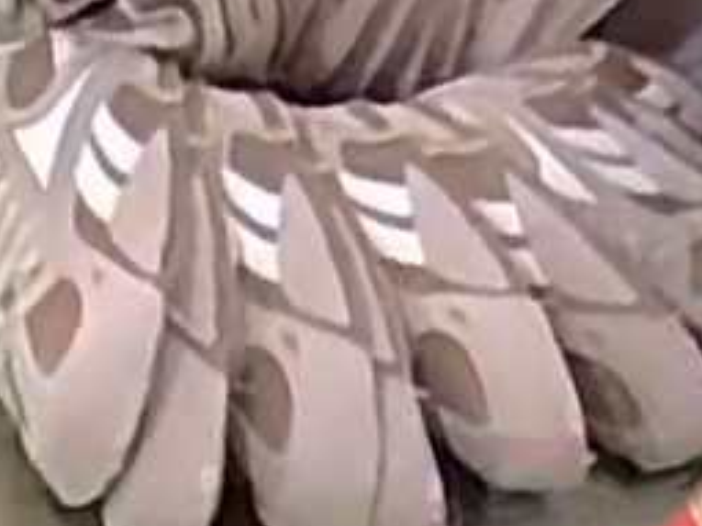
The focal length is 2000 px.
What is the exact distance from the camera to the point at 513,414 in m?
0.83

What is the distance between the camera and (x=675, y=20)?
1.11m

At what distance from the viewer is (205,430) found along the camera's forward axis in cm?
79.9

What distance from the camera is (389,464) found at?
2.629 ft

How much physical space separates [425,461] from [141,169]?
17.5 cm

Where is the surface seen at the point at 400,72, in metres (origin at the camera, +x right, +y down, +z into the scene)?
(0.025, -0.095, 1.003)

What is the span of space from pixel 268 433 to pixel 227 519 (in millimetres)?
38

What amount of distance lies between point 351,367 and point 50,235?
137mm

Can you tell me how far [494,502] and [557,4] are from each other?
0.950 feet

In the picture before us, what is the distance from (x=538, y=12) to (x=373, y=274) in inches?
9.06

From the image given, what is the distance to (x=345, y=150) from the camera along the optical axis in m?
0.89

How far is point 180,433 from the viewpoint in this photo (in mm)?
800

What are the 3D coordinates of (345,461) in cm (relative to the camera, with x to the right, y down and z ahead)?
(-0.2, 7.9, 80.8)

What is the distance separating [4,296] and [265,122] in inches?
5.47

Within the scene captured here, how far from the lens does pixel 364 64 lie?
3.294ft

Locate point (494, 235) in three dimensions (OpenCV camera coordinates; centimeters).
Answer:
(6.1, -1.2, 85.3)

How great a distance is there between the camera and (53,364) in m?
0.81

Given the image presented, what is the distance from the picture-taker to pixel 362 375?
822mm
